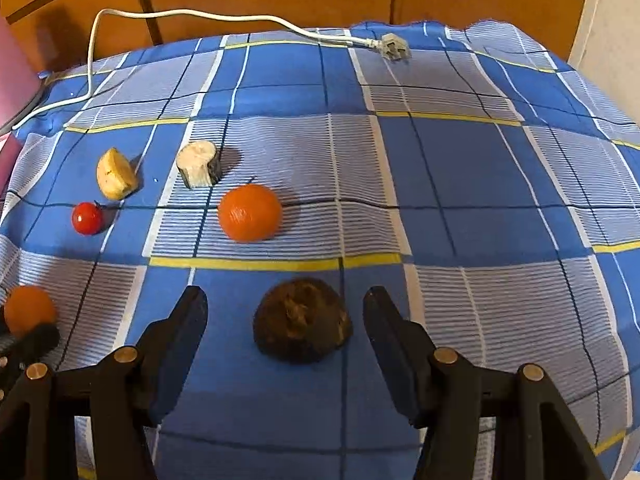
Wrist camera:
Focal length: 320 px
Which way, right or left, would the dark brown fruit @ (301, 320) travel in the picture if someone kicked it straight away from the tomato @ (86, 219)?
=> right
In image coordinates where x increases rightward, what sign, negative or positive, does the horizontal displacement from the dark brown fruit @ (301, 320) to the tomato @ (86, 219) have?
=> negative
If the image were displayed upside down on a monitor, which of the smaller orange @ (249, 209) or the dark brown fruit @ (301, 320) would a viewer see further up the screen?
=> the dark brown fruit
